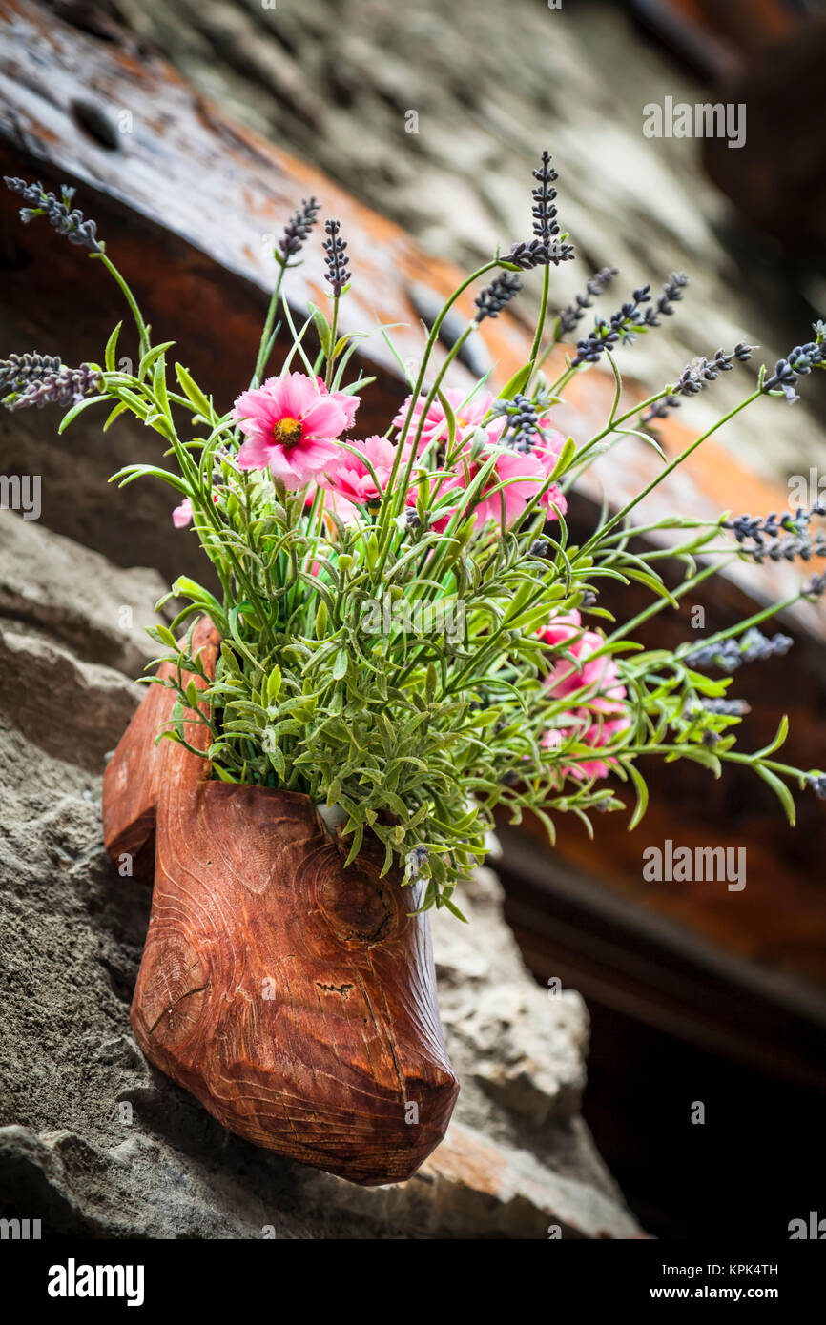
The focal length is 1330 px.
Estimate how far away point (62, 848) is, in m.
0.645
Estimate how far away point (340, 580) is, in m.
0.543
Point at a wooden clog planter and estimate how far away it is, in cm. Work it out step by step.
Pixel: (278, 965)
Edge pixels: (135, 714), (402, 1175)
Size in the image = √((402 - 135)² + (1175 - 714)²) = 533 px
Actual size ≈ 22.6 cm
Depth = focal length × actual size / size in the image = 1330 × 22.6 / 533 = 56.4 cm
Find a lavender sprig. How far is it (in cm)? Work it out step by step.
Pixel: (543, 224)
Edge pixels: (540, 265), (549, 152)
Size in the image = √((549 - 540)² + (265 - 152)²) = 113 px
Actual size ≈ 4.3 cm
Depth = focal length × actual size / size in the image = 1330 × 4.3 / 113 = 50.6 cm
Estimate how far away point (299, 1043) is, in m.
0.539
